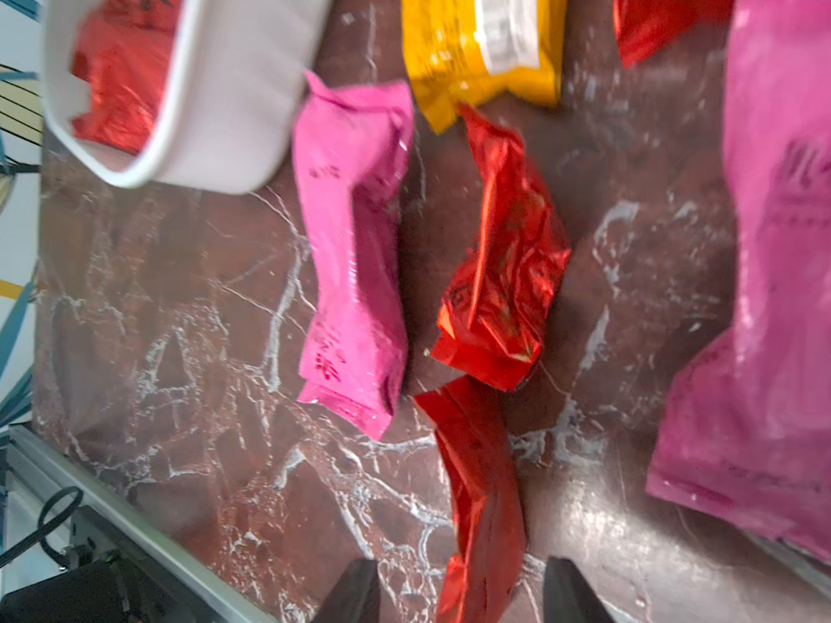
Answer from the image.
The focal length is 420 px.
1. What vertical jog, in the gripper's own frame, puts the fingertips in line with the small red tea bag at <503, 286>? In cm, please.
Up by 4 cm.
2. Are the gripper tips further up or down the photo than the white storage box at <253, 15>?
Down.
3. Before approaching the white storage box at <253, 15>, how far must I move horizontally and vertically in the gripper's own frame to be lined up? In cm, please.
Left by 9 cm, up by 12 cm.
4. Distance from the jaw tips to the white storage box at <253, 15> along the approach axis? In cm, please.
15 cm.
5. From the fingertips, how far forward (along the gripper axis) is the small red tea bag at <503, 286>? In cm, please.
7 cm.
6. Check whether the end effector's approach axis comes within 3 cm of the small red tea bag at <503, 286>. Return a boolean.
False
